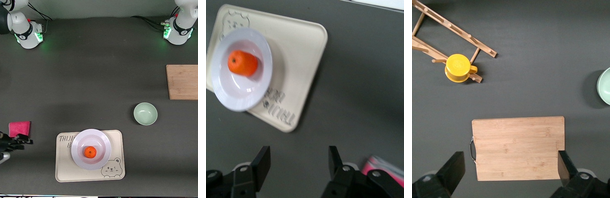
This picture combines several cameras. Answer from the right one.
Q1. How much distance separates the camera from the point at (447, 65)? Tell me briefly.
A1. The depth of the point at (447, 65) is 45.9cm.

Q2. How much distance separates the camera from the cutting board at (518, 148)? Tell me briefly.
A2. The depth of the cutting board at (518, 148) is 58.1cm.

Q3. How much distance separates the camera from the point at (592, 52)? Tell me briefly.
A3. The depth of the point at (592, 52) is 52.7cm.

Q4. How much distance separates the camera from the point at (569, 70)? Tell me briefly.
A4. The depth of the point at (569, 70) is 54.2cm.

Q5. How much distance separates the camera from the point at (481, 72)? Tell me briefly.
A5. The depth of the point at (481, 72) is 57.3cm.

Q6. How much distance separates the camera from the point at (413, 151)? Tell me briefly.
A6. The depth of the point at (413, 151) is 63.5cm.

